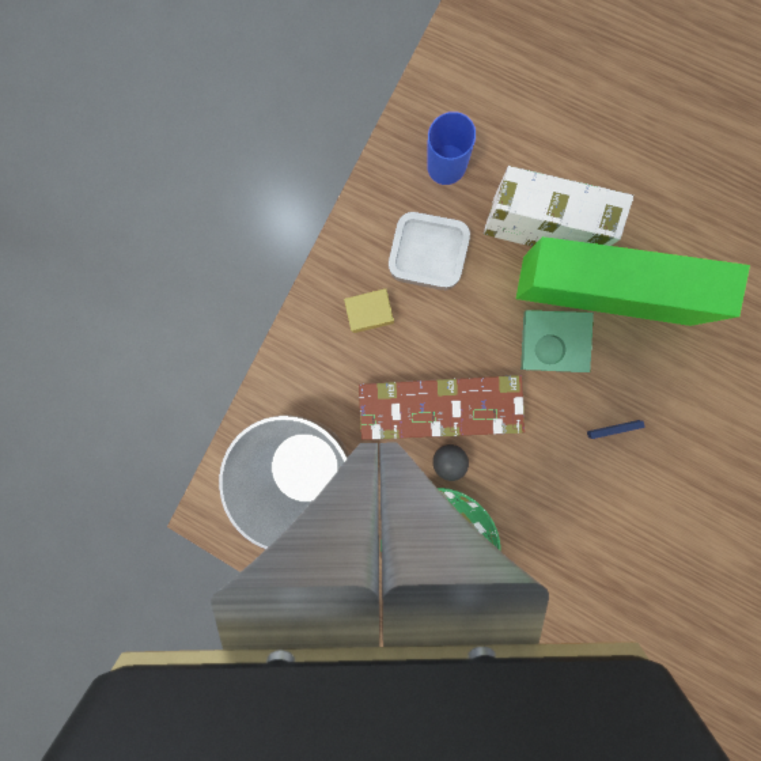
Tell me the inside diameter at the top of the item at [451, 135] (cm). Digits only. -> 5
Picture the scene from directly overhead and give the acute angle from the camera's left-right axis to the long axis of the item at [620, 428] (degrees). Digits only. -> 14
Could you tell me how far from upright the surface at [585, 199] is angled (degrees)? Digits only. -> 90
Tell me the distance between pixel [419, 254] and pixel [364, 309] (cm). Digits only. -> 10
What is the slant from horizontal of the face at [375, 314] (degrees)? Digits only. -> 0
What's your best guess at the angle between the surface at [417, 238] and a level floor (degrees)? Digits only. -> 0
